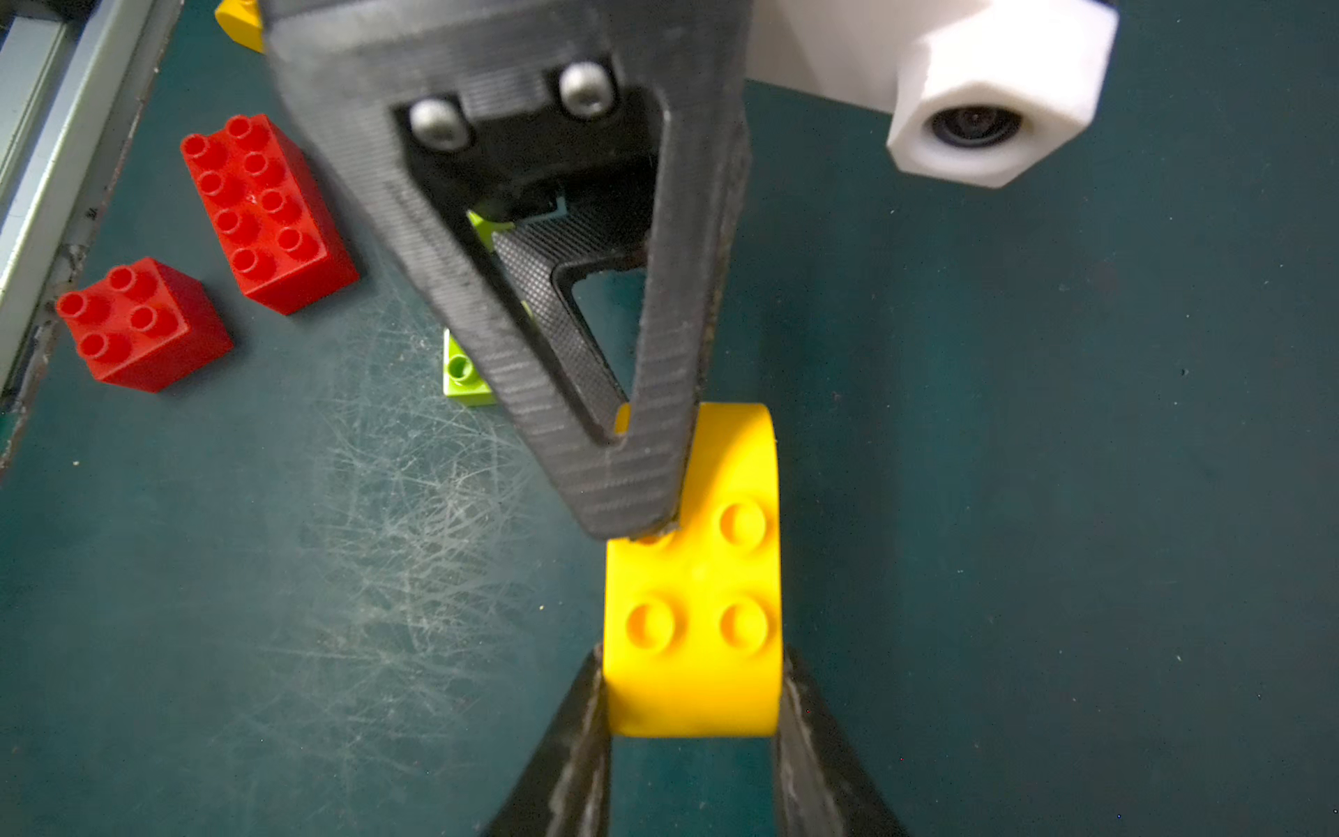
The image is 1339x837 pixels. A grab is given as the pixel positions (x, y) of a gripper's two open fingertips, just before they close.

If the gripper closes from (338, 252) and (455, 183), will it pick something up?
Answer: No

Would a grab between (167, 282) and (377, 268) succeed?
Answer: No

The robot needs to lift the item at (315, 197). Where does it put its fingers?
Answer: [[215, 254], [351, 190]]

